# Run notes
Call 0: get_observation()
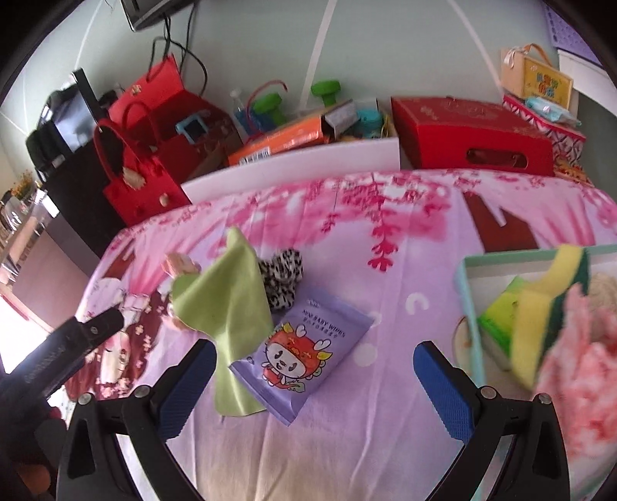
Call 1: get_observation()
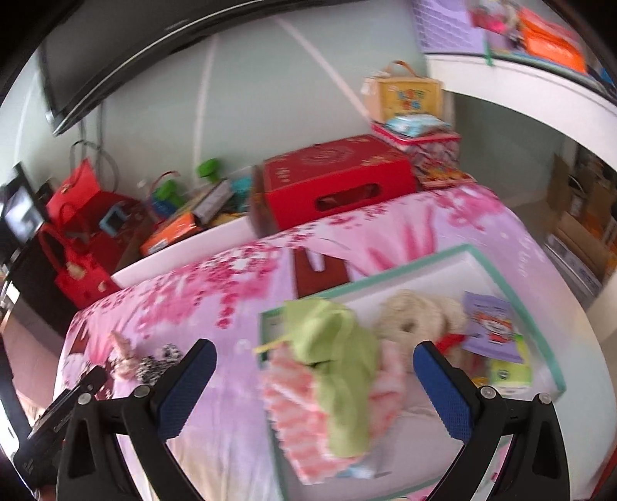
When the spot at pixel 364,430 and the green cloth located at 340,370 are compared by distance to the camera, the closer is the spot at pixel 364,430.
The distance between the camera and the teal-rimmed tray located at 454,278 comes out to 11 inches.
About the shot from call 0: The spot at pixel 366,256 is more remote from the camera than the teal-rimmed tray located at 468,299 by 3 inches.
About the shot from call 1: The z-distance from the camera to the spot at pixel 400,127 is 19 inches.
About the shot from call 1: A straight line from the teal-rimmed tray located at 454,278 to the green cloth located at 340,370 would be 8 inches long.
